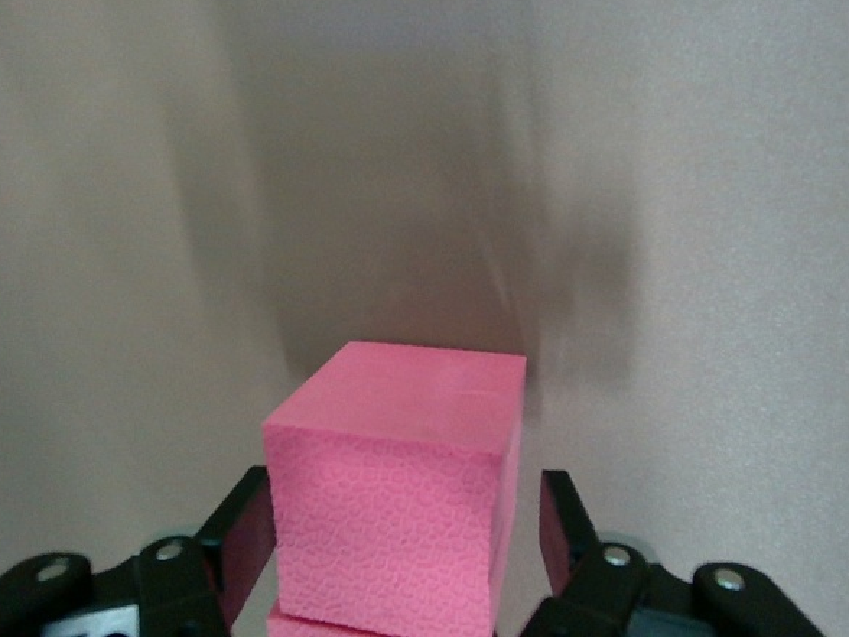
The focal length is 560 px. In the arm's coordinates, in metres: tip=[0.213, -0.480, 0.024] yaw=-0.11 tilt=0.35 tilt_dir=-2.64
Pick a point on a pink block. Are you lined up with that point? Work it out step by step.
Pink block: at (390, 493)
Spot straight below the gripper: (409, 508)
Gap right in the picture ≈ 0.007 m (measured in the arm's xy plane; from this camera angle, the point appears left of the landing spot)
Gap up in the picture ≈ 0.028 m
Picture right, in the arm's axes = (cos(yaw), sin(yaw)) = (cos(-0.11), sin(-0.11)) = (0.994, -0.110)
Picture up, in the arm's axes = (-sin(yaw), cos(yaw)) = (0.110, 0.994)
Move = gap right · picture right + gap up · picture up = 0.007 · (0.994, -0.110) + 0.028 · (0.110, 0.994) = (0.010, 0.027) m
New position = tip + move = (0.213, -0.480) + (0.010, 0.027) = (0.223, -0.453) m
Distance to move = √(0.010² + 0.027²) = 0.029 m
Lined up (within 0.02 m)? 0.029 ≥ 0.02, so no
